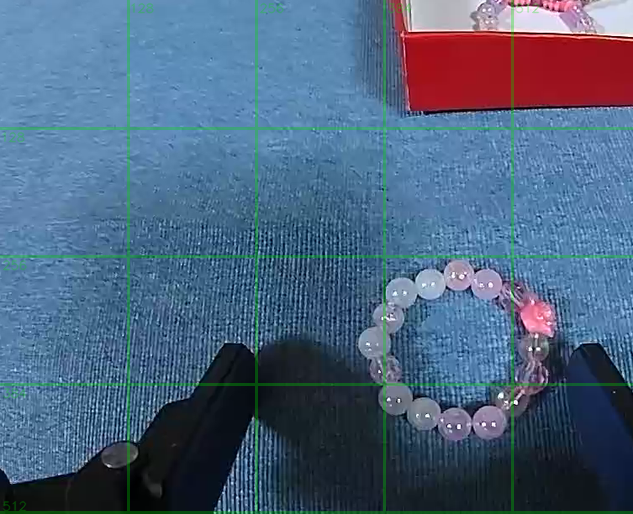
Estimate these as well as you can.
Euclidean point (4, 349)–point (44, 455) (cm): 4
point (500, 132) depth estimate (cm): 15
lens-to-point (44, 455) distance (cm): 13
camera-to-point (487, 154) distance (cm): 15
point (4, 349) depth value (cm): 15
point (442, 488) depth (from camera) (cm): 11
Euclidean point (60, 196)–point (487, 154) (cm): 15
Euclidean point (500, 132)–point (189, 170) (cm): 10
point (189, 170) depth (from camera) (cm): 17
